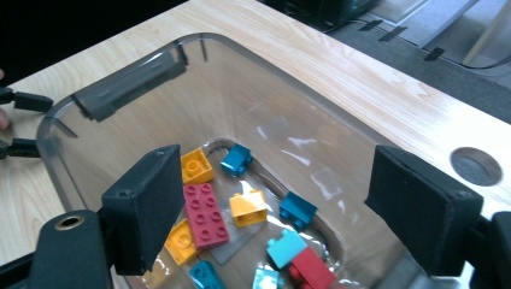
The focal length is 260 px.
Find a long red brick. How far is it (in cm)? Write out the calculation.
Location: (206, 213)
Endpoints: (188, 219), (219, 209)
Apparent span = √((219 - 188)² + (219 - 209)²) = 33 px
Physical span ≈ 3.0 cm
Depth = focal length · physical span / apparent span = 260 · 3.0 / 33 = 23.6 cm
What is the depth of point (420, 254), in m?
0.072
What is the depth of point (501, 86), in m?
1.176
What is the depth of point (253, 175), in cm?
29.1
